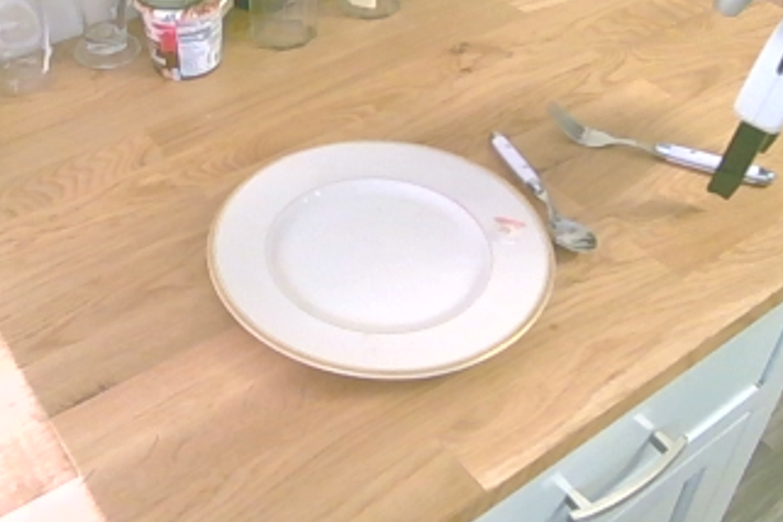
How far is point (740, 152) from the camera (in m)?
0.733
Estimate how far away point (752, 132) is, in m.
0.716
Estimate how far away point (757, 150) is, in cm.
72.1
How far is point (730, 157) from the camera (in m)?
0.742
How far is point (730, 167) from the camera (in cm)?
74.7
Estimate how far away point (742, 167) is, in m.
0.739
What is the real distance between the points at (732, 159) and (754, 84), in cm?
10.1
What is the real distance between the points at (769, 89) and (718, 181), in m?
0.130
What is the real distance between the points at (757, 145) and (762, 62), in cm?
9.3
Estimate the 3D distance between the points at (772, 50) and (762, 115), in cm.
4.7
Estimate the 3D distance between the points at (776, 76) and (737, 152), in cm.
10.2
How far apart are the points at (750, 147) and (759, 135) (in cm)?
1.5
